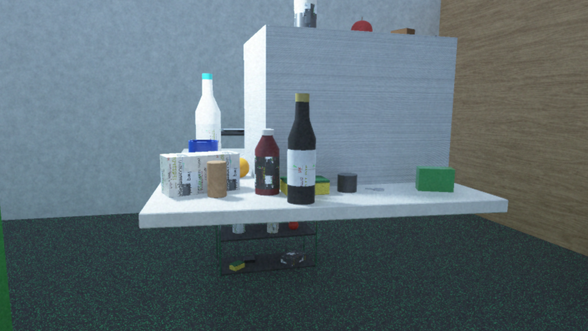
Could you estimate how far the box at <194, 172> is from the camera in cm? approx. 91.4 centimetres
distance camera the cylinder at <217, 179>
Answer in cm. approx. 88.3 centimetres
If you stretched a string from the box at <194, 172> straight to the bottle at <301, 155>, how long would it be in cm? approx. 26.5 centimetres
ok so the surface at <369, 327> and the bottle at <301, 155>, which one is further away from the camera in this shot the surface at <369, 327>
